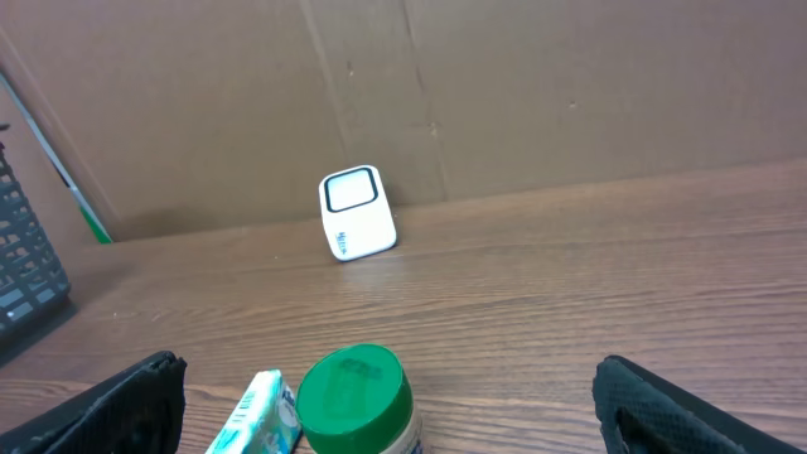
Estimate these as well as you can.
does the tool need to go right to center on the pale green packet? no
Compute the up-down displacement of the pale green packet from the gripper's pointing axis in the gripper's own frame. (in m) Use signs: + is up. -0.168
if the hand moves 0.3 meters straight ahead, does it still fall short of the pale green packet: no
